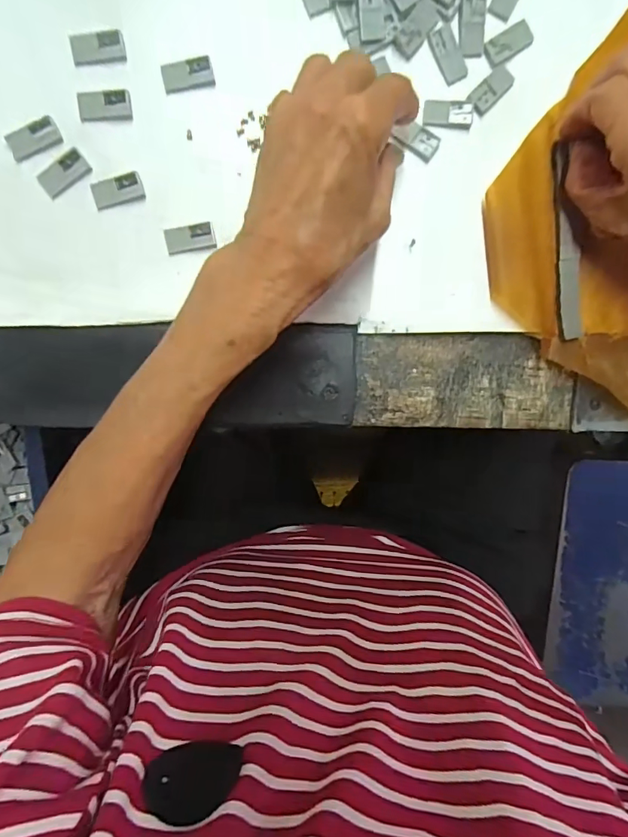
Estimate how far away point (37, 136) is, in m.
0.248
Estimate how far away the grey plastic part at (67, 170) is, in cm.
25.4
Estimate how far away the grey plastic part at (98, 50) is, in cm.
24.8
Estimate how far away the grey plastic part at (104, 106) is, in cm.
25.3
